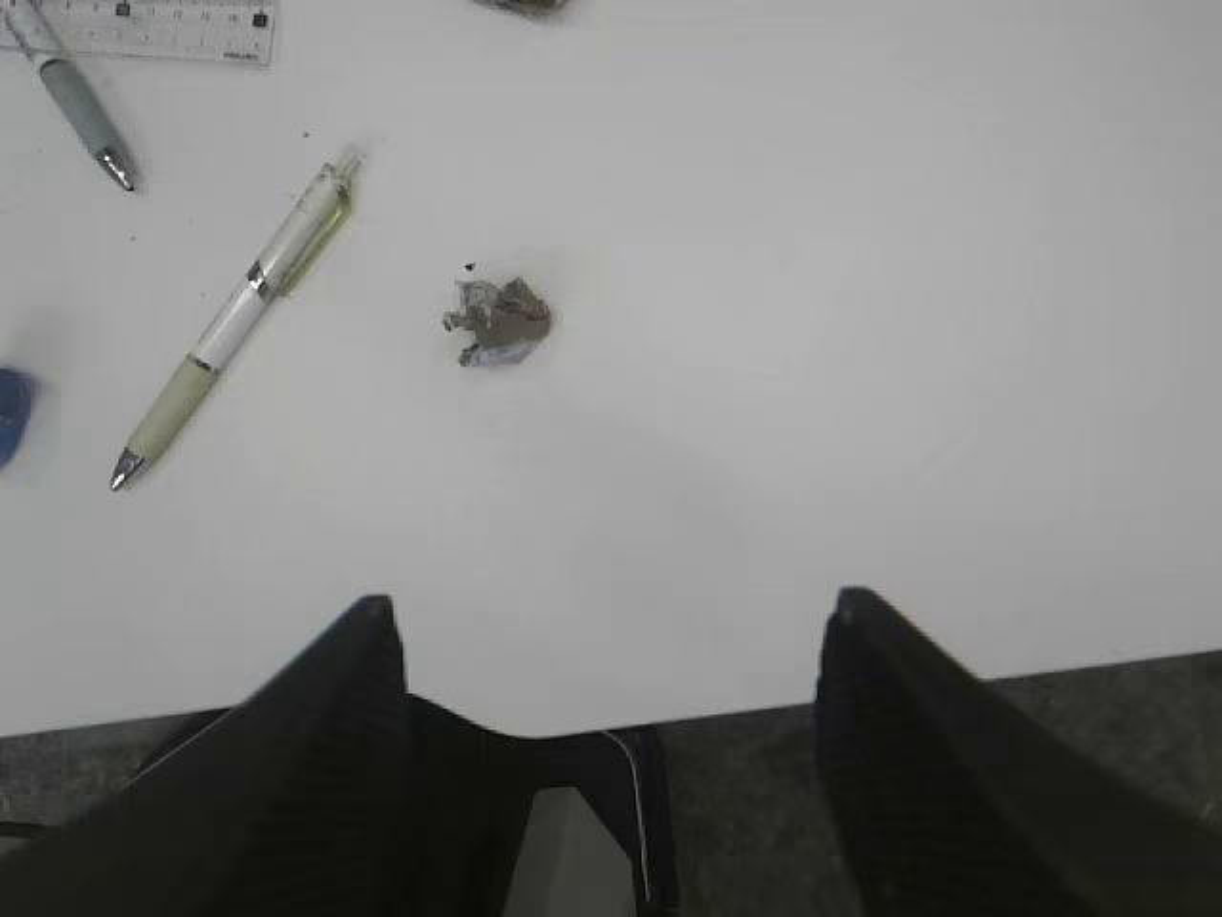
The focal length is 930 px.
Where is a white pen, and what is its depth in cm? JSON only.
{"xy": [319, 211], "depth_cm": 34.5}
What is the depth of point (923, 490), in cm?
33.9
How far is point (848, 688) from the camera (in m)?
0.106
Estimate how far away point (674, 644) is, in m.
0.338
